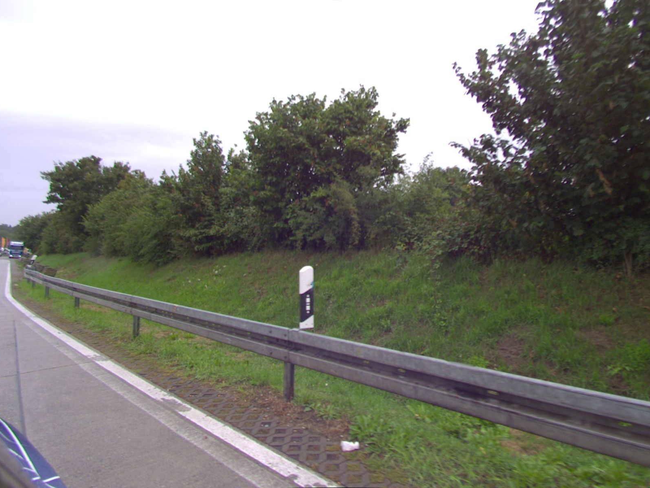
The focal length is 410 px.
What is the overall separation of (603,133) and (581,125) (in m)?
0.60

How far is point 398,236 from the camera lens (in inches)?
349

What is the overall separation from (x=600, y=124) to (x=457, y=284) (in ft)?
9.68

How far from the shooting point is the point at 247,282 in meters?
10.4

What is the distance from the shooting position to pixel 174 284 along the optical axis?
13177 millimetres

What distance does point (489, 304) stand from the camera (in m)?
5.83

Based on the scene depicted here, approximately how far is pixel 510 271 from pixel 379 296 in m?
2.25

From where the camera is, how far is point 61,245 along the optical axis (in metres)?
46.5

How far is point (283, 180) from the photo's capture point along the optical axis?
10790mm

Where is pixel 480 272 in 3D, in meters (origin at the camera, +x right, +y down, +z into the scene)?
(2.62, 0.47, 6.74)

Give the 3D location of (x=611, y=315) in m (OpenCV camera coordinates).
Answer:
(3.56, 0.86, 4.91)

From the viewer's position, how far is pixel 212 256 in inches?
571

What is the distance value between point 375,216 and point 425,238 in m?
1.57

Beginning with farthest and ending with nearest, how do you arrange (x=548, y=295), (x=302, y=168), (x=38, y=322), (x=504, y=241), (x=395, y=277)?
(x=302, y=168)
(x=38, y=322)
(x=395, y=277)
(x=504, y=241)
(x=548, y=295)

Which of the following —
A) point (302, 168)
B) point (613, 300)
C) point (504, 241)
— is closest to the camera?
point (613, 300)

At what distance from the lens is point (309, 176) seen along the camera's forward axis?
1053cm

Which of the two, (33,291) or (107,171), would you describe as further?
(107,171)

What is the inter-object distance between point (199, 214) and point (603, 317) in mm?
12446

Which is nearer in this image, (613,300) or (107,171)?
(613,300)

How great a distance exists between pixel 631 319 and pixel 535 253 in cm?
206

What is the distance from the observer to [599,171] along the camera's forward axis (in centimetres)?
542

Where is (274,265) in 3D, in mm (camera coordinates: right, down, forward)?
(-1331, 546, 10679)

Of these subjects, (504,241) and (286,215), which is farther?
(286,215)
